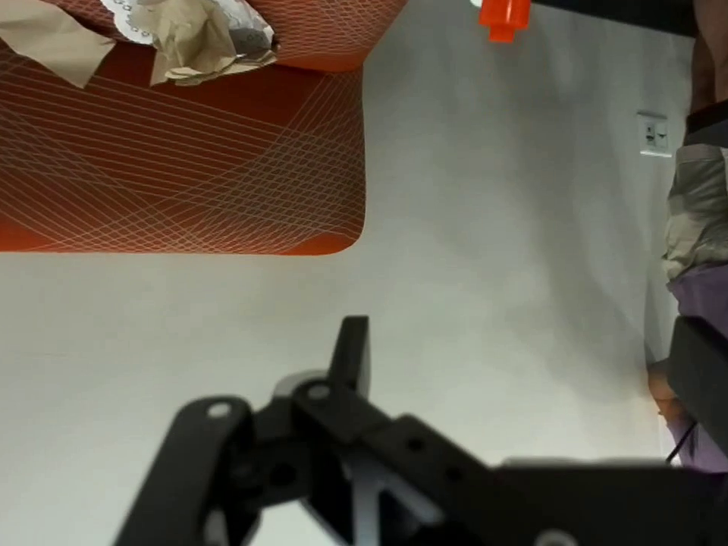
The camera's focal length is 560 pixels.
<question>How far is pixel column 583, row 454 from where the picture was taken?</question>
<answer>136.3 cm</answer>
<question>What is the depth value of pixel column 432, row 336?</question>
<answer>127.2 cm</answer>
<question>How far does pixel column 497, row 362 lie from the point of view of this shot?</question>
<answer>131.5 cm</answer>
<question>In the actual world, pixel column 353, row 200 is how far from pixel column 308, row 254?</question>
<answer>14.0 cm</answer>
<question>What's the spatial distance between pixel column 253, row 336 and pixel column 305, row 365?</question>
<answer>12.3 cm</answer>
